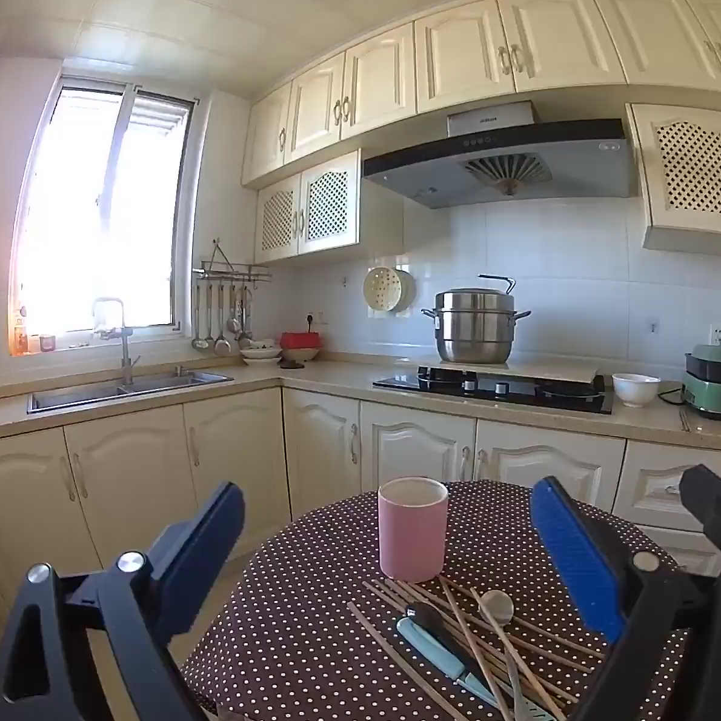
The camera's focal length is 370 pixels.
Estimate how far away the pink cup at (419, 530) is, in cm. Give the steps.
Real size ≈ 7.7 cm
Edge pixels: (378, 530), (446, 530)
Size in pixels = 446 - 378 = 68 px
Distance from the camera = focal length × real size / size in pixels = 370 × 7.7 / 68 = 41.9 cm
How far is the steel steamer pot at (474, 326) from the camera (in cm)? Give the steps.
Real size ≈ 29.4 cm
Edge pixels: (435, 344), (515, 309)
Size in pixels = √((515 - 435)² + (344 - 309)²) = 87 px
Distance from the camera = focal length × real size / size in pixels = 370 × 29.4 / 87 = 125.0 cm
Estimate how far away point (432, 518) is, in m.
0.389
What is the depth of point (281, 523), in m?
1.490
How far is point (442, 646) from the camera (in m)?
0.283
